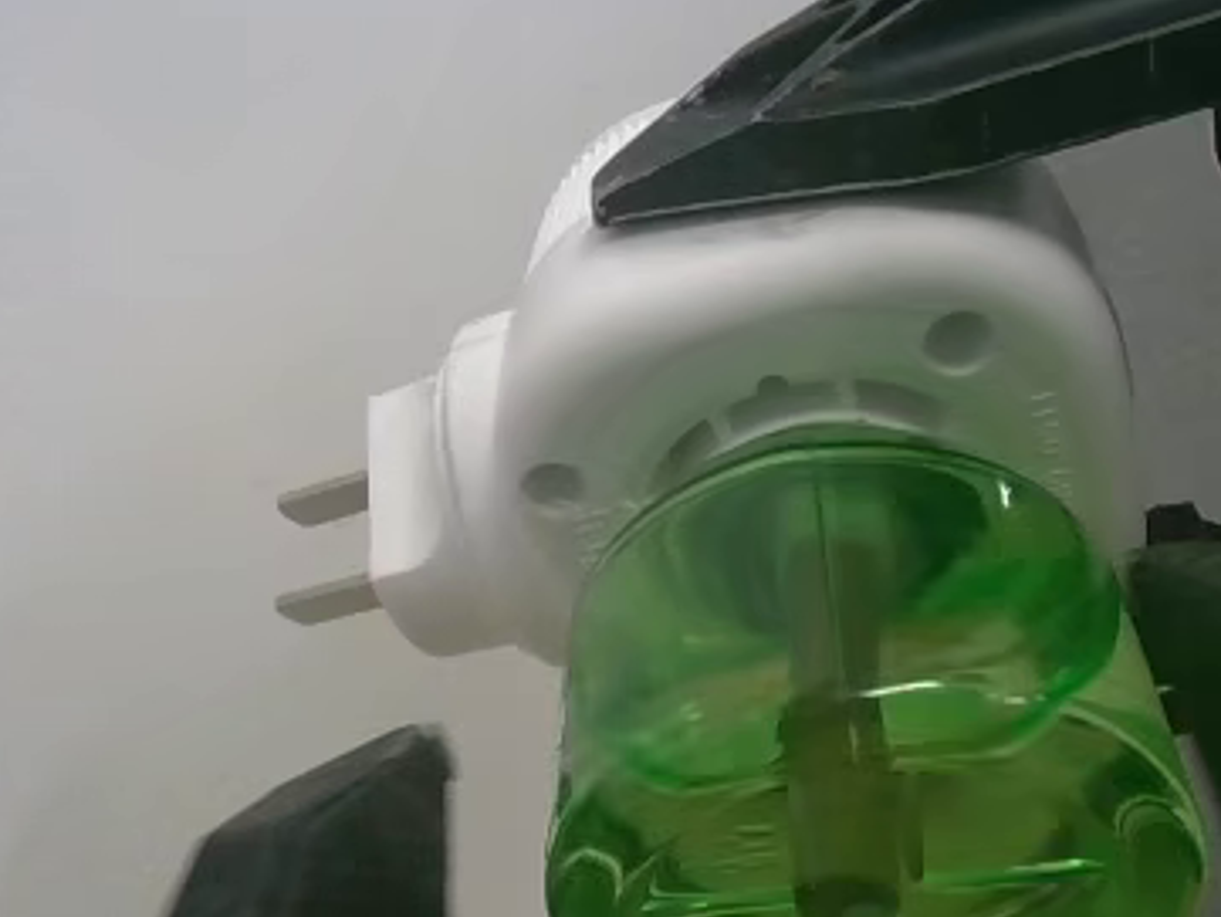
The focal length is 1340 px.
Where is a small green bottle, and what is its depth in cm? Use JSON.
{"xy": [877, 817], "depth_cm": 9.6}
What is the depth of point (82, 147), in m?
0.208
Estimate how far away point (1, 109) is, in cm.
19.6
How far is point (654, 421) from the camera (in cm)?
10.4
